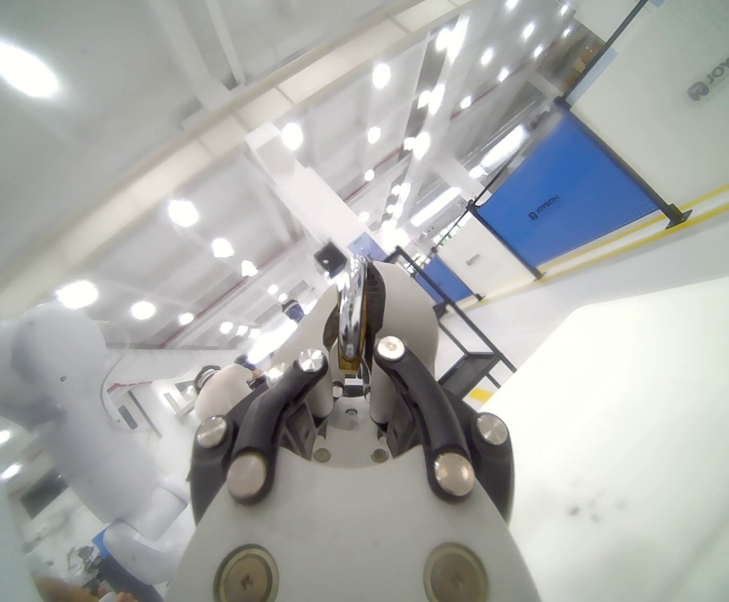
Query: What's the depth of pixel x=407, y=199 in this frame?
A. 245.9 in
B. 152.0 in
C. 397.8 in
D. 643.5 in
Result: A. 245.9 in
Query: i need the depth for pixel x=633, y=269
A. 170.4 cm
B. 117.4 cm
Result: A. 170.4 cm
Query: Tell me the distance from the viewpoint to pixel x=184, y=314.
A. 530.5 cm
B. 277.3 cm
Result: A. 530.5 cm
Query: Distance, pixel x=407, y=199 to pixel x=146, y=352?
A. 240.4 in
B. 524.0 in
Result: A. 240.4 in
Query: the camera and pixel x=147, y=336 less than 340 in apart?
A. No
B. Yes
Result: B. Yes
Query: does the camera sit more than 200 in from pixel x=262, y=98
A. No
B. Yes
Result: A. No
